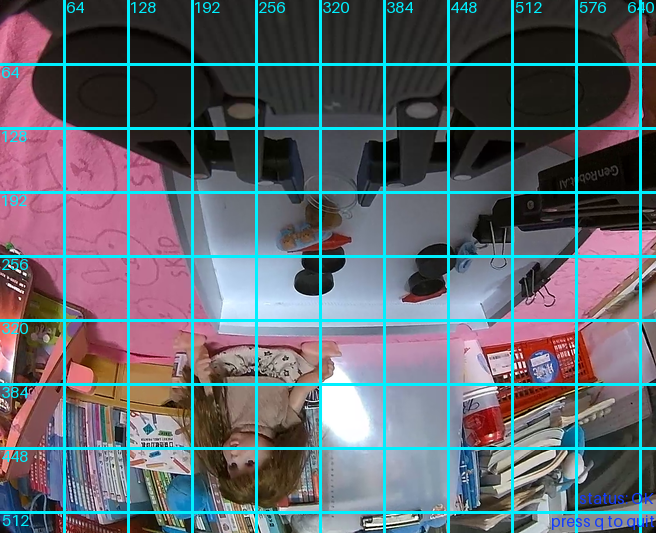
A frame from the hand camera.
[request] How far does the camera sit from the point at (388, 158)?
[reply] 9.0 cm
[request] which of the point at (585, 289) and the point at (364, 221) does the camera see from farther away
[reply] the point at (585, 289)
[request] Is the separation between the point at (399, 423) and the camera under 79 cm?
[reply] yes
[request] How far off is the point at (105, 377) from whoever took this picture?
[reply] 38.3 cm
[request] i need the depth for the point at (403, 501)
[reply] 37.7 cm
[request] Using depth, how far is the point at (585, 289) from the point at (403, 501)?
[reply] 44.4 cm
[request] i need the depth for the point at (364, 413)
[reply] 41.2 cm
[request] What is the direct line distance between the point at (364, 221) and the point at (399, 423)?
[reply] 34.1 cm
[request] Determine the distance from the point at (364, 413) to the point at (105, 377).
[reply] 42.7 cm
